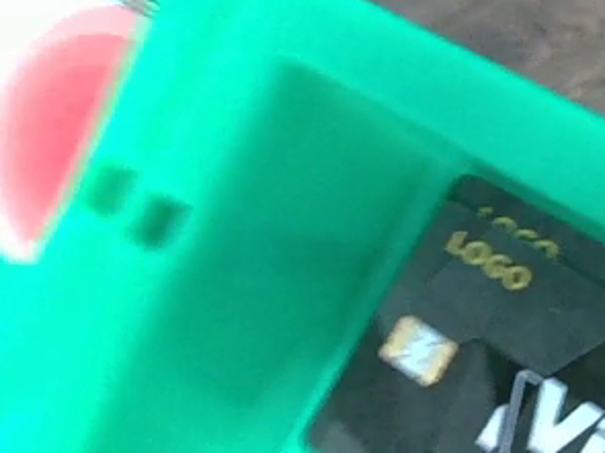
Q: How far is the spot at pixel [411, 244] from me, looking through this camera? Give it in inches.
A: 5.9 in.
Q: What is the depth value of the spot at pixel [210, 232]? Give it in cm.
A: 10.1 cm.
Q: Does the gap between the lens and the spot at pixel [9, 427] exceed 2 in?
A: Yes.
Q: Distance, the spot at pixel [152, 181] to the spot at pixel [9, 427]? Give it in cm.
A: 3.6 cm.
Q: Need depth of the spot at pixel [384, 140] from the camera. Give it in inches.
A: 5.2 in.
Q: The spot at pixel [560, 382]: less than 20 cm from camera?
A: Yes.
